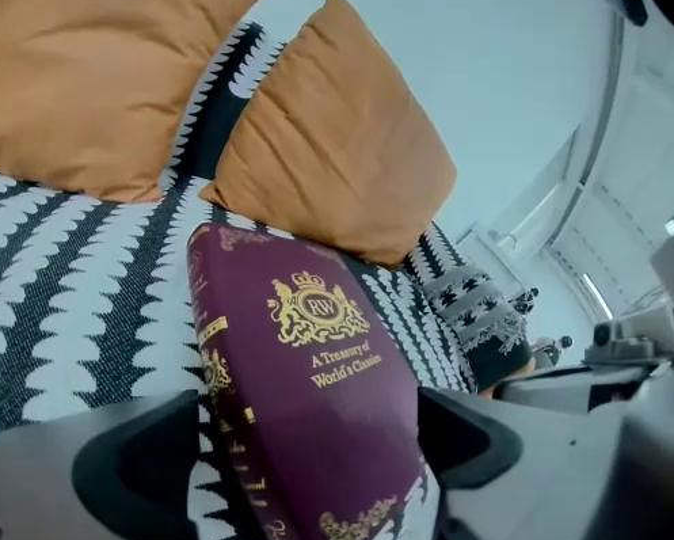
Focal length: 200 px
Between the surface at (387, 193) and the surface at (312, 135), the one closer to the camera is the surface at (312, 135).
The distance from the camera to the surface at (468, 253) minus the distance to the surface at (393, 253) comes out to 28.4 inches.
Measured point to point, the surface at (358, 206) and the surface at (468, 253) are 46.1 inches apart.
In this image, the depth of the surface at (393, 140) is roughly 12.5 inches.
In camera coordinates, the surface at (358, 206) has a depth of 14.1 inches.
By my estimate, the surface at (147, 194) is 6.8 inches from the camera.
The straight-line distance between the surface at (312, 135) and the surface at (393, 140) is 5.7 inches.
